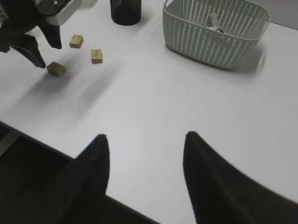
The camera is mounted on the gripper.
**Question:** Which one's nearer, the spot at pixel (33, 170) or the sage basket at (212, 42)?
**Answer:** sage basket at (212, 42)

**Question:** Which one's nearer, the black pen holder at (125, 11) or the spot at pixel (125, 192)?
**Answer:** spot at pixel (125, 192)

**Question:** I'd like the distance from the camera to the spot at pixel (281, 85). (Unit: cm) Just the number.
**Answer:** 47.0

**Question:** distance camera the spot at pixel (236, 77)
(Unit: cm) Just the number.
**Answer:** 47.7

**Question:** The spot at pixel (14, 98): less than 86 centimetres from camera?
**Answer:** Yes

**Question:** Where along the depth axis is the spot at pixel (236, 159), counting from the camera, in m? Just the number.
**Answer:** 0.362

